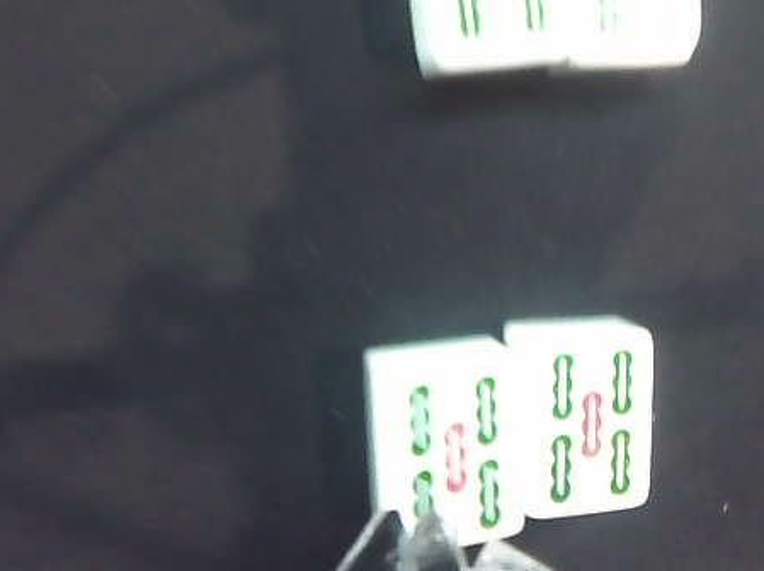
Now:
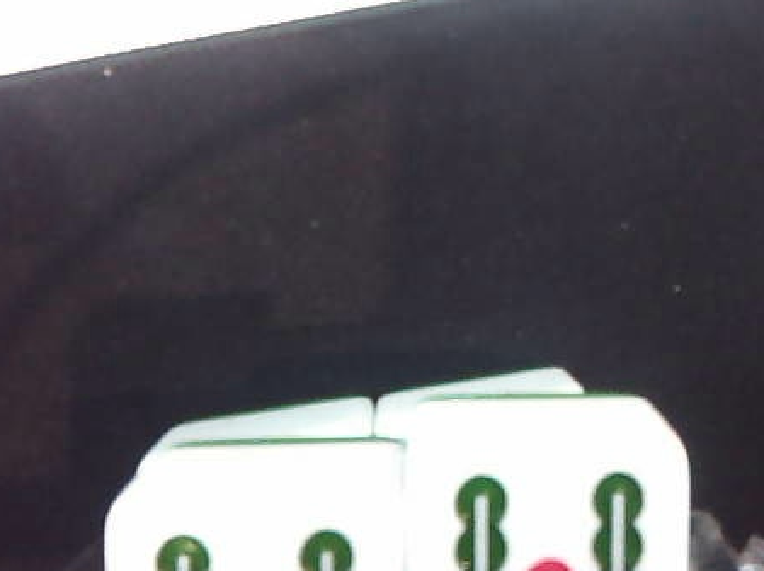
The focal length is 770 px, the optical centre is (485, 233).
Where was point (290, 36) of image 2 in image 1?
out of view
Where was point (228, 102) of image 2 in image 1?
out of view
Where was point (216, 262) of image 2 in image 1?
out of view
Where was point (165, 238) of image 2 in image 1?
out of view
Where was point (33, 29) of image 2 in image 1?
out of view
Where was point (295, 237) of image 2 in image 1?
out of view
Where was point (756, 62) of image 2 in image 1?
out of view
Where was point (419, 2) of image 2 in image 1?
out of view
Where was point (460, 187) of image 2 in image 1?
out of view
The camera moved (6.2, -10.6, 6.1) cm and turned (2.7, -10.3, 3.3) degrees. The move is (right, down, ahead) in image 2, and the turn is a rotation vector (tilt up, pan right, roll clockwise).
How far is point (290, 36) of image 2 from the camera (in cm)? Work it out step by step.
In image 1: out of view, so can't triangulate
Estimated depth ≈ 12.9 cm
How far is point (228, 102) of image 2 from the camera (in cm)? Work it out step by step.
In image 1: out of view, so can't triangulate
Estimated depth ≈ 12.8 cm
